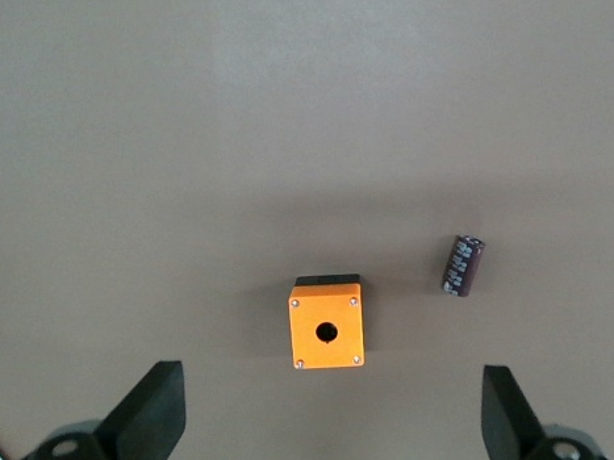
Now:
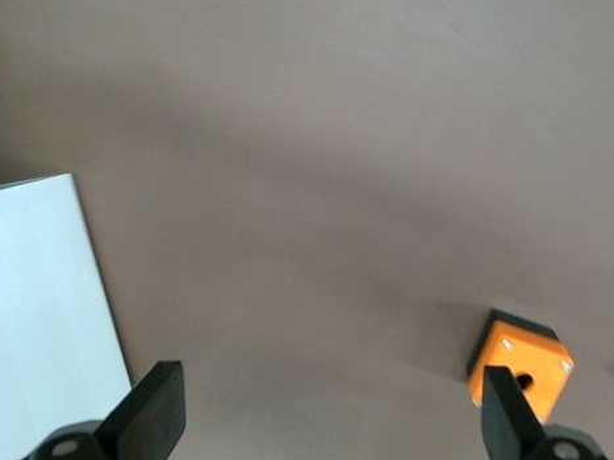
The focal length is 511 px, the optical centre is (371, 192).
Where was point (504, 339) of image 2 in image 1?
[292, 300]
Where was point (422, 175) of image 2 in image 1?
[179, 186]
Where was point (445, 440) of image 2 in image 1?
[318, 412]
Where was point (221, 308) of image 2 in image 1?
[69, 373]
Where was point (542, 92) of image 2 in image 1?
[243, 74]
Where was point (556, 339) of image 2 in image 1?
[355, 281]
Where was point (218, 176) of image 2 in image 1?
[12, 259]
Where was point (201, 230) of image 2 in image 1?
[20, 312]
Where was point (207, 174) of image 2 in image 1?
[1, 261]
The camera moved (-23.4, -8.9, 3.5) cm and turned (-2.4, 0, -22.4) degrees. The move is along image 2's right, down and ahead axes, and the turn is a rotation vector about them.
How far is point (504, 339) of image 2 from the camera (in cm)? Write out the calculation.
In image 1: (292, 300)
Lens distortion: small
With the camera's turn undone = (292, 300) rotated by (2.4, 0, 22.4) degrees = (262, 240)
Shift in x = 262 - 504 = -242 px
Pixels from centre = 262 - 371 = -109 px
Depth = (focal length · move right - pixels from centre · move ahead) / shift = (511 · (-23.4) - (-109) · 3.5) / (-242) = (-11957.4 - (-381.5)) / (-242) = -11575.9 / (-242) = 47.8 cm
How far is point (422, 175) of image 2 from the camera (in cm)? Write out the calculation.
In image 1: (179, 186)
Lens distortion: small
With the camera's turn undone = (179, 186) rotated by (2.4, 0, 22.4) degrees = (199, 92)
Shift in x = 199 - 422 = -223 px
Pixels from centre = 199 - 371 = -172 px
Depth = (focal length · move right - pixels from centre · move ahead) / shift = (511 · (-23.4) - (-172) · 3.5) / (-223) = (-11957.4 - (-602)) / (-223) = -11355.4 / (-223) = 50.9 cm
